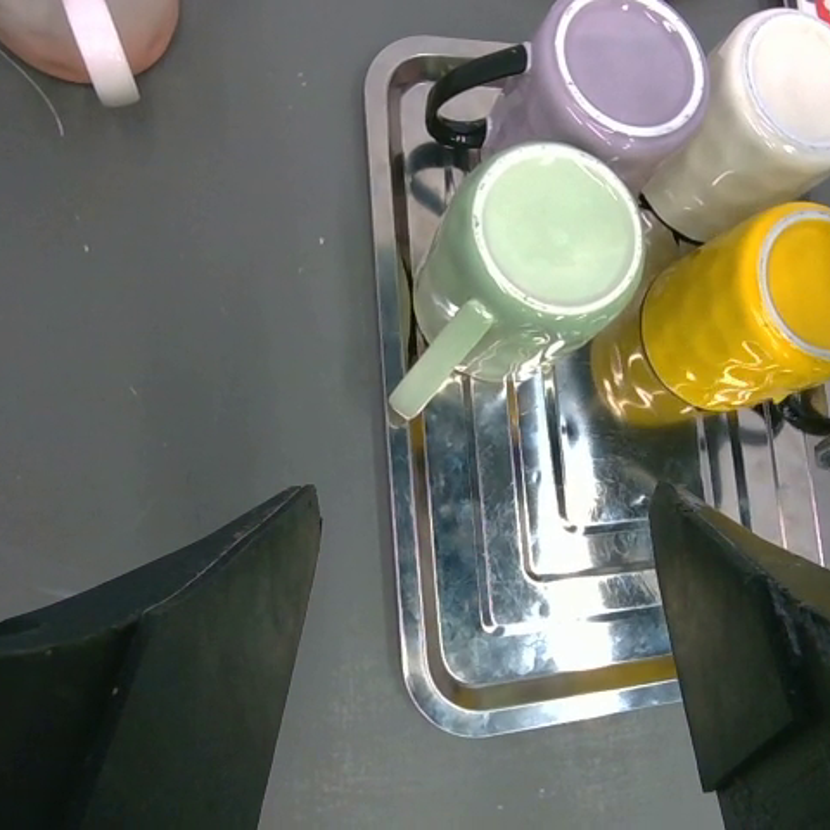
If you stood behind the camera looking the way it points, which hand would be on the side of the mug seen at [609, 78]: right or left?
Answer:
right
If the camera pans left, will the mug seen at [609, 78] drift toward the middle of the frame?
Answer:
no
